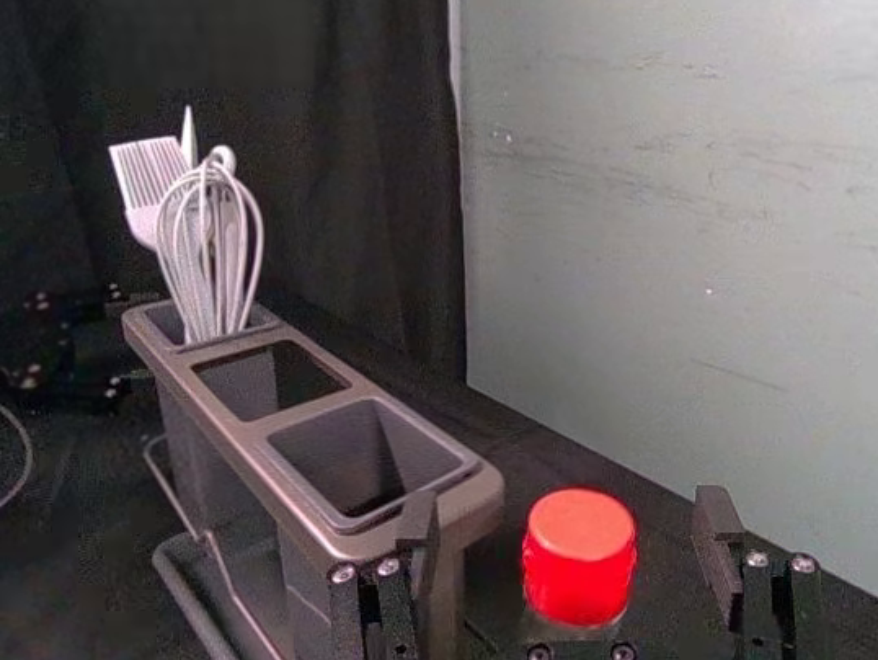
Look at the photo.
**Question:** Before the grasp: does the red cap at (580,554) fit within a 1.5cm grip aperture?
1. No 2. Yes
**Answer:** 1.

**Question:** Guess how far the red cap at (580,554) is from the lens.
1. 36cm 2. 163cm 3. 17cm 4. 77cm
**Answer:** 3.

